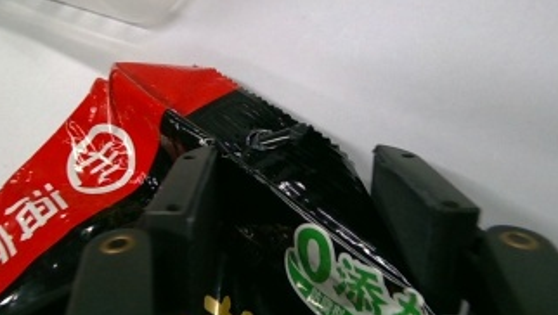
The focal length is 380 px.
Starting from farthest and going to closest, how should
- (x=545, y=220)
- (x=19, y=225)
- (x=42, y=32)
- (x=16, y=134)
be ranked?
1. (x=42, y=32)
2. (x=16, y=134)
3. (x=19, y=225)
4. (x=545, y=220)

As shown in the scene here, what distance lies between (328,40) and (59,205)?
113 millimetres

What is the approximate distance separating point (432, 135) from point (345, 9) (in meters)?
0.066

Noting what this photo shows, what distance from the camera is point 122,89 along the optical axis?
12.6 centimetres

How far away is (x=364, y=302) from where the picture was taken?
7.1cm

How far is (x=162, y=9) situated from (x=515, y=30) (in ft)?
0.496

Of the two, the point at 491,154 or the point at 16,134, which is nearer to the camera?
the point at 491,154

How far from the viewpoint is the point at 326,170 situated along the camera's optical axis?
0.278 ft

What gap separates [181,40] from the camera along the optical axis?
17.9cm

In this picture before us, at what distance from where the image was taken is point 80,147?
0.418 ft

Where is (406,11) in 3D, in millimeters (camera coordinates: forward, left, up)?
(141, -47, 55)

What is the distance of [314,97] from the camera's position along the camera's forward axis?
13.8 centimetres

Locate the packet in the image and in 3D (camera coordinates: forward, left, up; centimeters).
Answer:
(156, 156), at (10.3, 3.4, 0.0)

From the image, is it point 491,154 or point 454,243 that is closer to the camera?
point 454,243

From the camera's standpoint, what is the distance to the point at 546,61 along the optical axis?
4.54 inches

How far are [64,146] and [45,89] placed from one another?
9.4cm

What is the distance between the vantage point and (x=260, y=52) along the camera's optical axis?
0.157m

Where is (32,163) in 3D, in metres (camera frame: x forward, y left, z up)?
(0.131, 0.088, -0.002)
